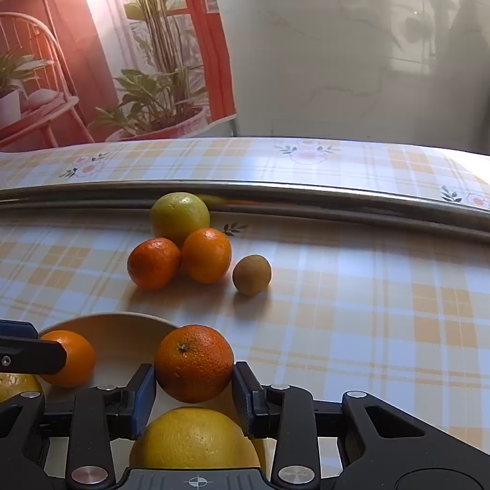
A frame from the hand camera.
Suppose the picture is drawn on a screen starting at its bottom row. Which shows up first, the yellow fruit @ (253,273) or the long steel tube? -> the yellow fruit
Suppose this picture is shown in an ordinary, unmirrored preview. Does the yellow-green fruit @ (177,214) appear on the left or right side of the yellow fruit @ (253,273)? -> left
If the yellow-green fruit @ (177,214) stays put and the yellow fruit @ (253,273) is nudged so they separate, which way is the yellow fruit @ (253,273) nudged, right or left, as the camera sees it? -> right
